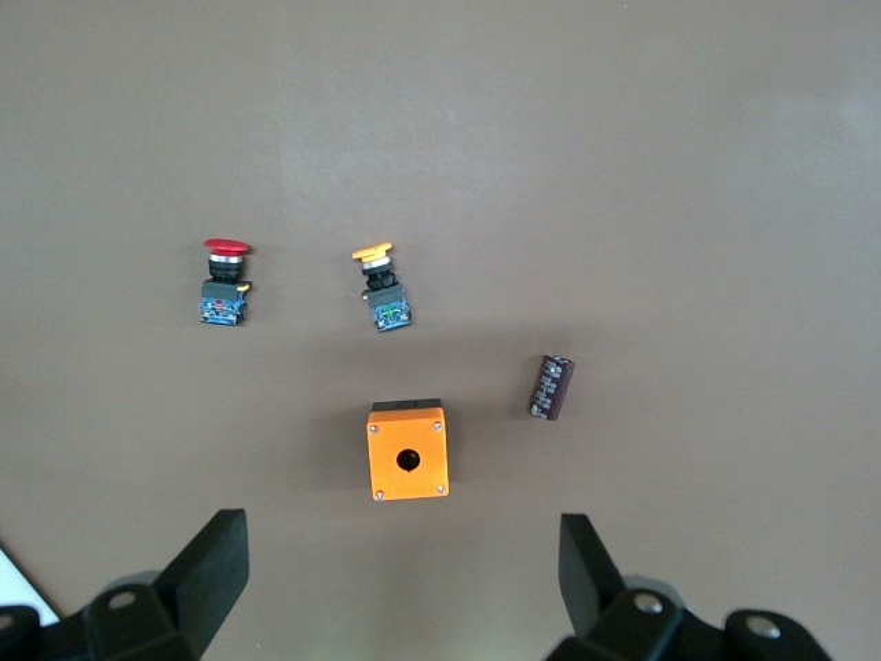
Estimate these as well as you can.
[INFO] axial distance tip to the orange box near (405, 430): 32.5 centimeters
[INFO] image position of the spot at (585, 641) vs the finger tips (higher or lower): lower
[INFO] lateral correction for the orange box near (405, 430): left
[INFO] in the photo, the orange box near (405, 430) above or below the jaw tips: above
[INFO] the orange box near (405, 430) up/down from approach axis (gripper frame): down 6.9 centimeters
